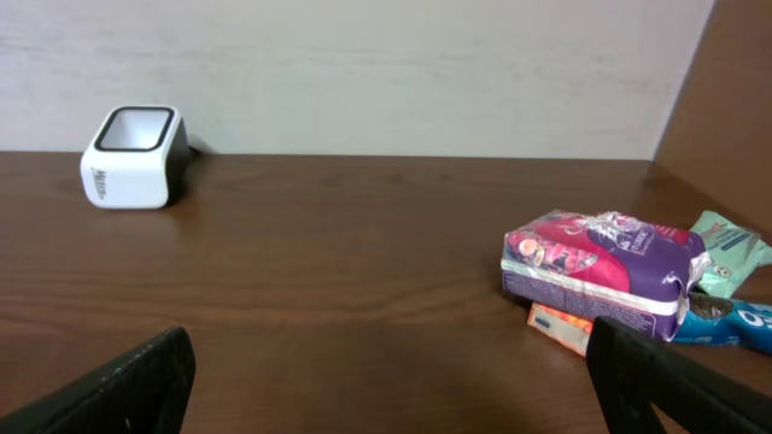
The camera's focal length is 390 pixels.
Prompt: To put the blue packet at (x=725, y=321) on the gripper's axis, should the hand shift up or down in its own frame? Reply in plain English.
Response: In the end effector's frame, the vertical direction toward the blue packet at (x=725, y=321) is down.

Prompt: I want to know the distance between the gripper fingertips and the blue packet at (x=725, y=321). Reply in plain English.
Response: Measured at the fingertips, my distance to the blue packet at (x=725, y=321) is 13.3 inches.

